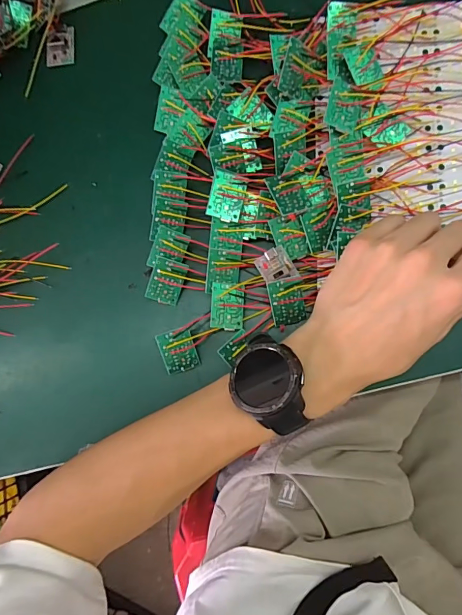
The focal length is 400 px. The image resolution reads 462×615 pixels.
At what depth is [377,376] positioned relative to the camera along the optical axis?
251mm

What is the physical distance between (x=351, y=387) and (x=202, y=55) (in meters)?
0.295

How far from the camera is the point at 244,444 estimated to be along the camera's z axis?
0.261 meters

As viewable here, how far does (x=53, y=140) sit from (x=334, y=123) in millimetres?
246

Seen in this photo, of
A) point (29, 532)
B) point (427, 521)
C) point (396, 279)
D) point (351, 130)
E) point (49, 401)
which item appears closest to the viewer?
point (396, 279)

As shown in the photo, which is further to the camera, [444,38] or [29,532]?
[444,38]

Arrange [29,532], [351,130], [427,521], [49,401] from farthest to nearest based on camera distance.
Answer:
[427,521], [49,401], [351,130], [29,532]

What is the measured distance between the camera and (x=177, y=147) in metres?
0.328

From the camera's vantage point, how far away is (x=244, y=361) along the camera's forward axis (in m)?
0.262

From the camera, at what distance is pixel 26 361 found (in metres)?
0.344

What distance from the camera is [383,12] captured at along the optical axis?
325mm

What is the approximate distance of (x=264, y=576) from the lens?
0.369 meters

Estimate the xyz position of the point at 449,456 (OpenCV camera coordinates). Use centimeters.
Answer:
(26.9, 18.5, 49.3)

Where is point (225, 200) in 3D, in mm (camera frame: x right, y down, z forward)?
(-4, -82, 306)

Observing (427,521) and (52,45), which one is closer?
(52,45)

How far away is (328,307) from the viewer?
0.262 metres

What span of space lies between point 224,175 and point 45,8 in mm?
239

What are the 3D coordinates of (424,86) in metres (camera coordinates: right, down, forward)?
(0.154, -0.176, 0.318)

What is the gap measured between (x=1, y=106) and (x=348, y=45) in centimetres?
31.4

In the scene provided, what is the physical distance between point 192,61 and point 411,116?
18.5 centimetres

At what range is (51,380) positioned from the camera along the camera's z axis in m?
0.338

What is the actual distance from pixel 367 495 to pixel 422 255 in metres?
0.265

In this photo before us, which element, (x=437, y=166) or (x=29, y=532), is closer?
(x=29, y=532)
